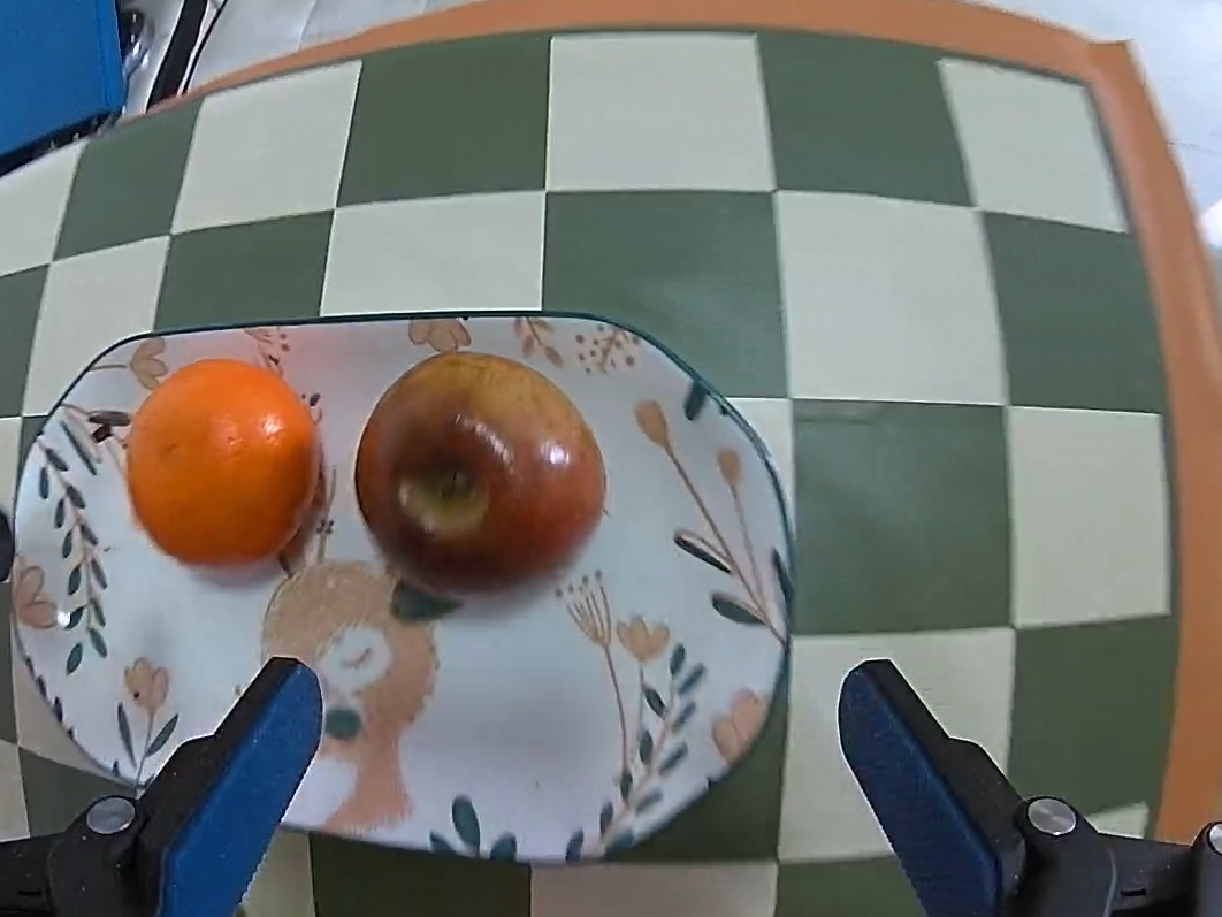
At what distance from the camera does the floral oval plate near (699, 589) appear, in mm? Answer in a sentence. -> The floral oval plate near (699, 589) is at a depth of 206 mm.
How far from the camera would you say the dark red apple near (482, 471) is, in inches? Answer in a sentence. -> The distance from the camera to the dark red apple near (482, 471) is 6.4 in.
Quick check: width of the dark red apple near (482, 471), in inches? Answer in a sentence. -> The width of the dark red apple near (482, 471) is 2.4 in.
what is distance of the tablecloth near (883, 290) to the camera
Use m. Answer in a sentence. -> Along the camera's viewing axis, the tablecloth near (883, 290) is 0.225 m out.
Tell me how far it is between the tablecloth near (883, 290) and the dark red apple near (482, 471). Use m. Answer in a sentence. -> The straight-line distance between the tablecloth near (883, 290) and the dark red apple near (482, 471) is 0.156 m.
